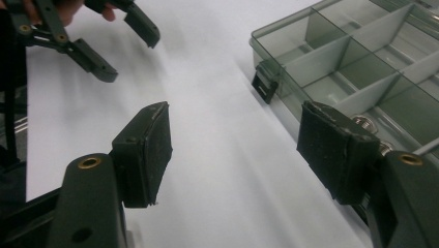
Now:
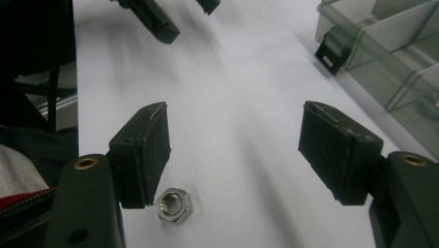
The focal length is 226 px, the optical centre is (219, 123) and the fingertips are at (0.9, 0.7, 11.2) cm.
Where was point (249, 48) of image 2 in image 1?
[193, 77]
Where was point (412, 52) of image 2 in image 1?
[338, 78]
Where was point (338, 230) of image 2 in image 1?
out of view
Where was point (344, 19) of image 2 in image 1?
[269, 54]
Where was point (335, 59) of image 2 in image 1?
[267, 90]
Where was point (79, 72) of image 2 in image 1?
[30, 106]
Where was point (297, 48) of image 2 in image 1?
[238, 76]
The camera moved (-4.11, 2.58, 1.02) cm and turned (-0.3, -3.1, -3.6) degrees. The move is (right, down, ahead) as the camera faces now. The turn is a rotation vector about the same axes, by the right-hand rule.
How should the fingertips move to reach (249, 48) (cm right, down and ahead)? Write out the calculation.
In image 1: (193, 77)
Lens distortion: small
With the camera's turn undone = (193, 77) rotated by (0.3, 3.1, 3.6) degrees = (208, 75)
Parallax in x = 208 − 249 = -41 px
Pixels from centre = 208 − 219 = -11 px
Depth = (focal length × move right − pixels from centre × move ahead) ÷ parallax = (226 × (-4.11) − (-11) × 1.02) ÷ (-41) = (-928.86 − (-11.22)) ÷ (-41) = -917.64 ÷ (-41) = 22.4 cm
Right of the camera ≈ 3.0 cm
Down from the camera ≈ -7.6 cm
From the fingertips = (right, down, depth) − fingertips = (3.0, -7.6, 22.4) − (0.9, 0.7, 11.2) = (2.1, -8.3, 11.2) cm
Between the fingers? no
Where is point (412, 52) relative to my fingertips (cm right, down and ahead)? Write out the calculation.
In image 1: (338, 78)
Lens distortion: small
With the camera's turn undone = (338, 78) rotated by (0.3, 3.1, 3.6) degrees = (357, 84)
Parallax in x = 357 − 412 = -55 px
Pixels from centre = 357 − 219 = 138 px
Depth = (focal length × move right − pixels from centre × move ahead) ÷ parallax = (226 × (-4.11) − 138 × 1.02) ÷ (-55) = (-928.86 − 140.76) ÷ (-55) = -1069.62 ÷ (-55) = 19.4 cm
Right of the camera ≈ 16.8 cm
Down from the camera ≈ -6.3 cm
From the fingertips = (right, down, depth) − fingertips = (16.8, -6.3, 19.4) − (0.9, 0.7, 11.2) = (15.9, -7.0, 8.2) cm
Between the fingers? no
